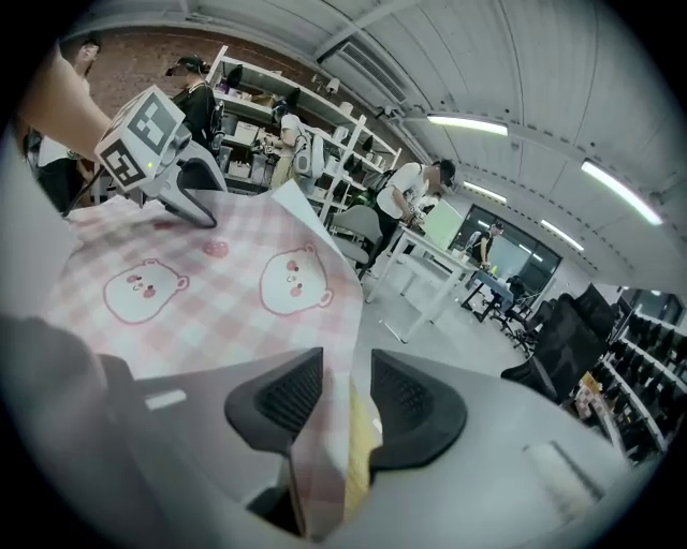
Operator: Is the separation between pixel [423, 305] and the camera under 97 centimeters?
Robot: no
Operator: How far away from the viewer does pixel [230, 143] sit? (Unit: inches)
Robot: Somewhere near 57.7 inches.
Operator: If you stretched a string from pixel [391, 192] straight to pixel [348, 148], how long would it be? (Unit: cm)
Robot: About 124.0 centimeters.
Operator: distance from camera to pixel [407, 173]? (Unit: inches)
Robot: Roughly 51.6 inches.
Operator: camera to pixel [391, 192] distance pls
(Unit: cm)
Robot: Around 141.4 centimeters.
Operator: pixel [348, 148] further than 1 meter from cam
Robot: yes
